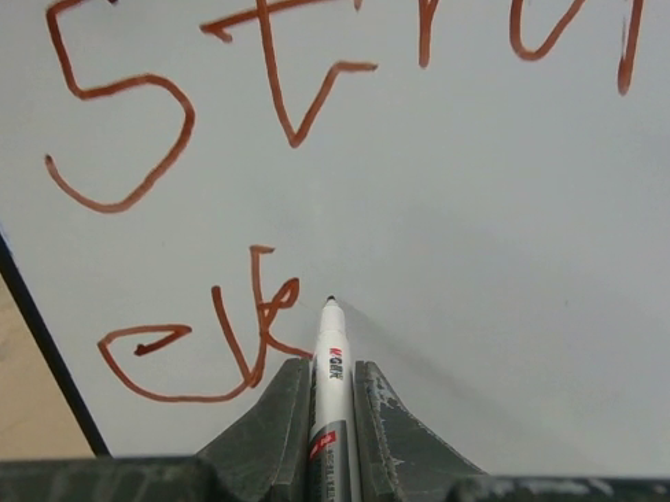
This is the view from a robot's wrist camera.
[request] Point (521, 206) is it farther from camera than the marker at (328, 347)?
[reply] yes
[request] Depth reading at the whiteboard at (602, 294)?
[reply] The estimated depth of the whiteboard at (602, 294) from the camera is 0.201 m.
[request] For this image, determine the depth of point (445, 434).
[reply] The distance between the camera and point (445, 434) comes out to 0.224 m.
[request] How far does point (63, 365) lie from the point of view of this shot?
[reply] In camera coordinates, point (63, 365) has a depth of 0.200 m.
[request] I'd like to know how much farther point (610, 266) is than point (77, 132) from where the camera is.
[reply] The offset in depth of point (610, 266) relative to point (77, 132) is 0.029 m.
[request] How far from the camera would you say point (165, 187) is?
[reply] The image puts point (165, 187) at a depth of 0.176 m.
